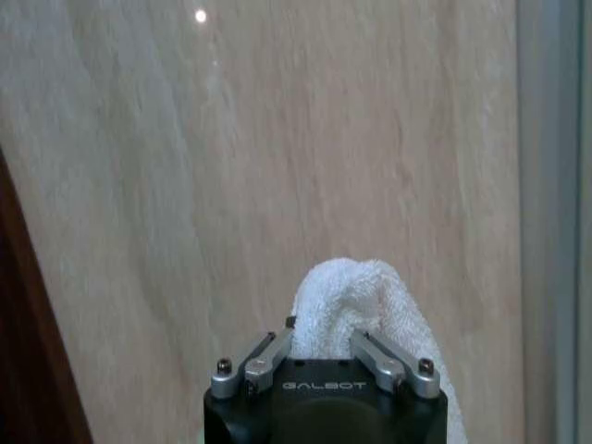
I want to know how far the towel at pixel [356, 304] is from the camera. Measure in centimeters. Approximately 16.9 cm
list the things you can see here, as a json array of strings ["robot gripper", "white towel", "beige streaked panel", "dark brown strip", "grey vertical strip"]
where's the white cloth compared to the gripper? the white cloth is between the gripper's fingers.
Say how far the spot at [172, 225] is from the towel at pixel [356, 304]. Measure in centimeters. Approximately 20.6 cm
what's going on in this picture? a black and silver robot gripper is holding a white towel in front of a beige, wood- or stone-patterned surface.
